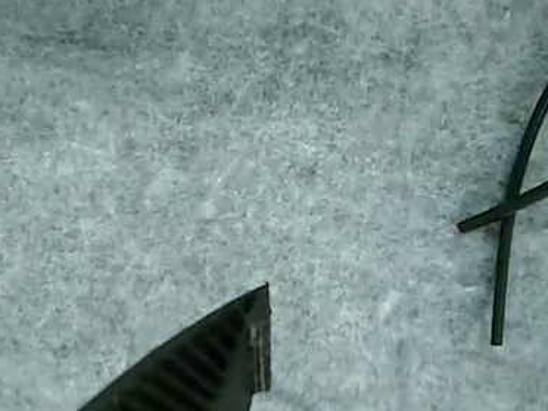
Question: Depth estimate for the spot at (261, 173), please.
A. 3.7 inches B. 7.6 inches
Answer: B.

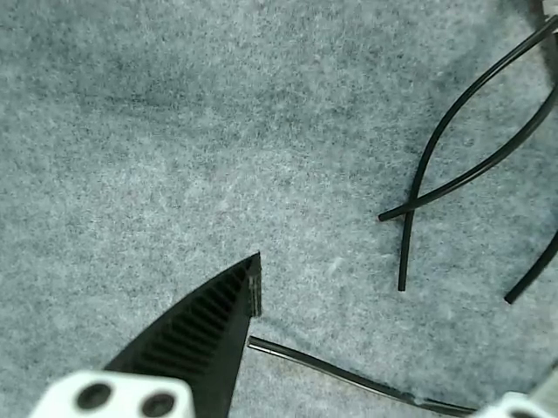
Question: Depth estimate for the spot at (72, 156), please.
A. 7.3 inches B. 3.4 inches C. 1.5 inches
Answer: A.

